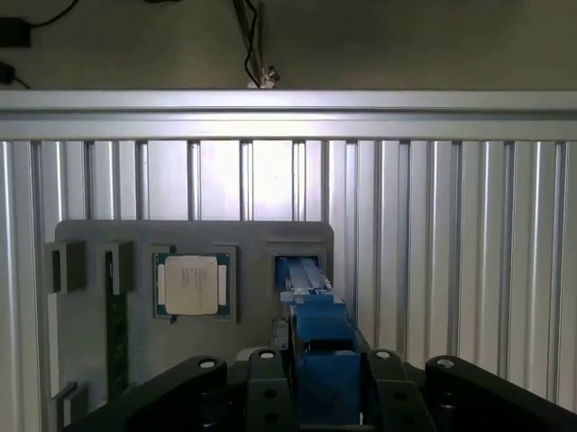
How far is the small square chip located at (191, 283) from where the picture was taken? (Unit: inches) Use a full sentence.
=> From the viewpoint of this photo, the small square chip located at (191, 283) is 9.8 inches away.
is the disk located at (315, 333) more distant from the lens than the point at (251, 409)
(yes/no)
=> Yes.
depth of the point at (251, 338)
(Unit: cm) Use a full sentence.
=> The point at (251, 338) lies at roughly 26.5 centimeters from the camera.
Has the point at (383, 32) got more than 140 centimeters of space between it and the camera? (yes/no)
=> No.
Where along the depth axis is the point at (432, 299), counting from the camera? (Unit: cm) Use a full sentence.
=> The range from the camera to the point at (432, 299) is 27.2 centimeters.
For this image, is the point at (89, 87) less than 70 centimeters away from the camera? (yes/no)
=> No.
